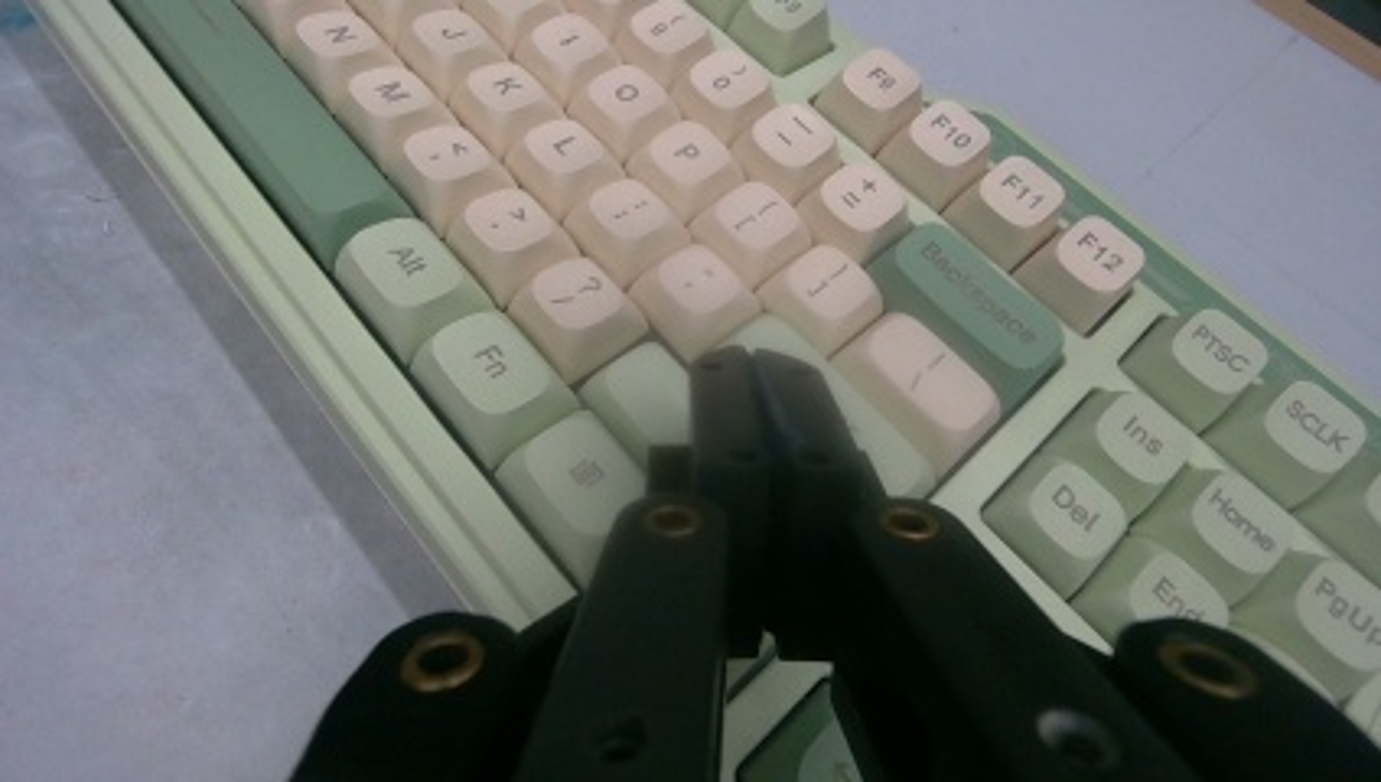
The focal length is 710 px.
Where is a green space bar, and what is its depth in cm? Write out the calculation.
Location: (333, 197)
Edges: (221, 141), (298, 79)
Size in the image = sqrt((298 - 221)**2 + (141 - 79)**2) = 99 px
Physical size ~ 1.8 cm
Depth = focal length * physical size / size in the image = 710 * 1.8 / 99 = 12.9 cm
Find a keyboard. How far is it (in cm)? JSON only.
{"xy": [519, 197], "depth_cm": 12.6}
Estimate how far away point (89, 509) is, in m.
0.11
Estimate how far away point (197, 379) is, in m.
0.13
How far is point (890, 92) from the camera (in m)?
0.15
